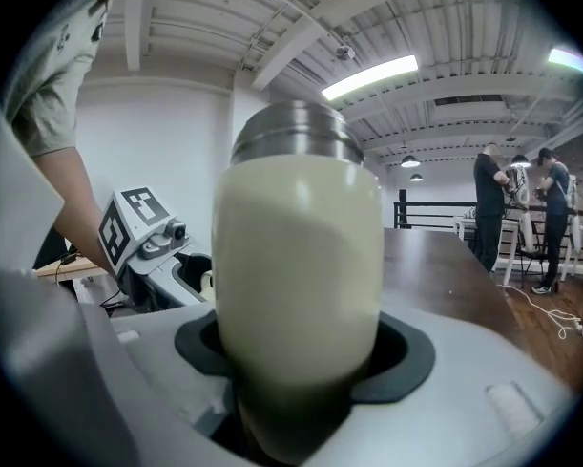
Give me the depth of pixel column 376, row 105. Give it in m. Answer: 1.795
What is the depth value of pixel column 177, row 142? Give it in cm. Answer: 124.6
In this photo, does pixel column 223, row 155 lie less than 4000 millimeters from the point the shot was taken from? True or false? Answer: True
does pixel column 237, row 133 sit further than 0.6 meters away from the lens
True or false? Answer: True
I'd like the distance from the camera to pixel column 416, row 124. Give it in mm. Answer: 2335
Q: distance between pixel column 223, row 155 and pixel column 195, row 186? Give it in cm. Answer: 53.8
